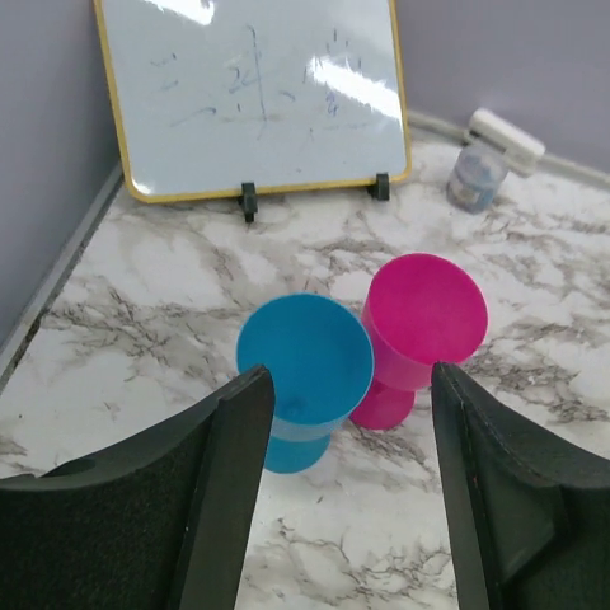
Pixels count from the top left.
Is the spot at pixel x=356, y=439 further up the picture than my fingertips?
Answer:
no
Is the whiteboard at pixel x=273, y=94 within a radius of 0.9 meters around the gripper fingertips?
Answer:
yes
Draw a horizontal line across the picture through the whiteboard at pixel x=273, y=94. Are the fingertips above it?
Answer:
no
